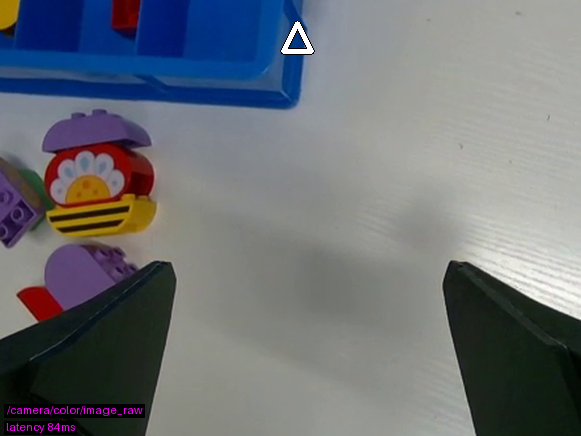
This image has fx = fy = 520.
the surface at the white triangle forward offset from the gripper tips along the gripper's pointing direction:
0.207 m
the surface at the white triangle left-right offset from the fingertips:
0.007 m left
